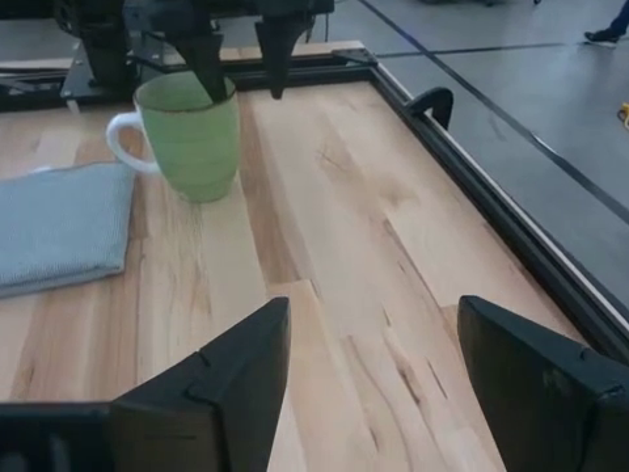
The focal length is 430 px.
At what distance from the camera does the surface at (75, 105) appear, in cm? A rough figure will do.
56 cm
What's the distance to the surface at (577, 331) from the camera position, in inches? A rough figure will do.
13 in
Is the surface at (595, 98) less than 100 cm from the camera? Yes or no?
No
